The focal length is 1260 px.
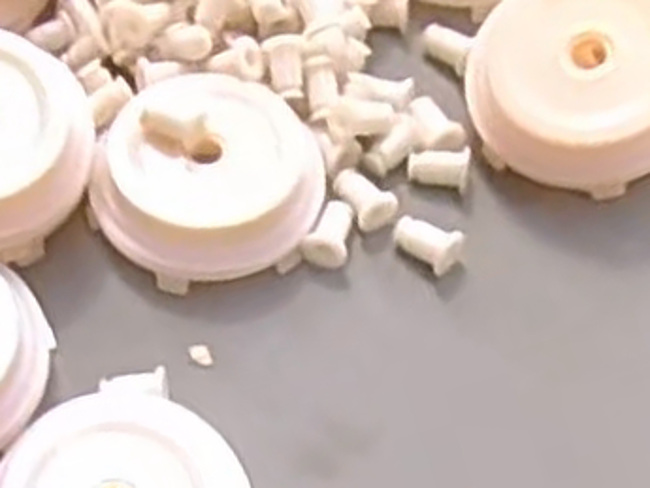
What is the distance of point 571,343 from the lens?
0.312 m

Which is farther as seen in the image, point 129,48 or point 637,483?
point 129,48

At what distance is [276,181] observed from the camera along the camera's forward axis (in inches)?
12.39

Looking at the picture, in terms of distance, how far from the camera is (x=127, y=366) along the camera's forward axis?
29.5cm

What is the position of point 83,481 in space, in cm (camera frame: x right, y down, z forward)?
(-5.0, 5.0, 25.9)

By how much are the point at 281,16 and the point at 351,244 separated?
0.219 ft

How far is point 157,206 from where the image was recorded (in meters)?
0.302

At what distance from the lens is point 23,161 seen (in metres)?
0.300

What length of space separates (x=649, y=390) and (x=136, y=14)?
6.21 inches

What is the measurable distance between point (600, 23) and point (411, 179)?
58 mm

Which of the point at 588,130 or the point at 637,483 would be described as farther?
the point at 588,130

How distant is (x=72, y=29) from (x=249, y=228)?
0.086 metres

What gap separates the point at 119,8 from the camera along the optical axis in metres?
0.333

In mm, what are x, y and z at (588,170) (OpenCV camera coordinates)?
(64, -18, 326)

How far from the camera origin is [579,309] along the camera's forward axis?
31.8cm

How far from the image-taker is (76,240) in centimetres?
31.7

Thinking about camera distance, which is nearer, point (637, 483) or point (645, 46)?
point (637, 483)

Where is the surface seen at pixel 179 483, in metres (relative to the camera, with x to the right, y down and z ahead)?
(-0.030, 0.050, 0.261)

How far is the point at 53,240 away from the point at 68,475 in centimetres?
7.6

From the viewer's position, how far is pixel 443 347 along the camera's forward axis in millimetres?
308

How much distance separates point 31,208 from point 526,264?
4.86 inches
